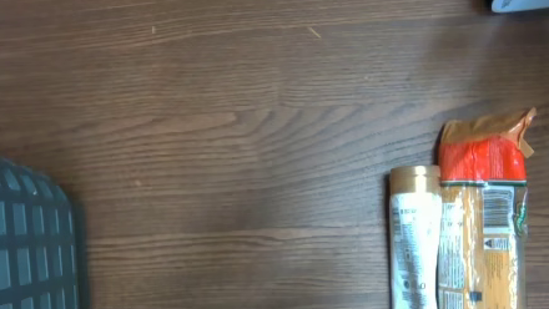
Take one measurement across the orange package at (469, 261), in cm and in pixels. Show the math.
Physical size: about 7.2 cm
Endpoints: (438, 261), (521, 262)
Apparent size = sqrt((521 - 438)^2 + (262 - 261)^2) = 83 px
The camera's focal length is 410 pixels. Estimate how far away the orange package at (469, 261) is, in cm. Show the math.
Distance = focal length * physical size / apparent size = 410 * 7.2 / 83 = 35.6 cm
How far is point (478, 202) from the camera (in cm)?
36.5
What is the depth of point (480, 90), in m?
0.424
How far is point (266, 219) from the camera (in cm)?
41.4
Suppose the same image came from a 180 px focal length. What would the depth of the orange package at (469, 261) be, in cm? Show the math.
Distance = focal length * physical size / apparent size = 180 * 7.2 / 83 = 15.6 cm
